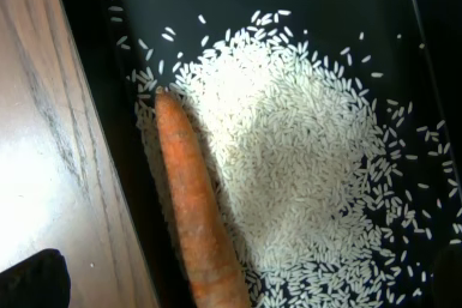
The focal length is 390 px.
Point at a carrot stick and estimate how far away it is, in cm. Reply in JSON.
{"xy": [219, 290], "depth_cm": 18.6}
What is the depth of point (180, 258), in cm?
20.8
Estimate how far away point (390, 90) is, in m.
0.219
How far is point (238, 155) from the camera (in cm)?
21.0
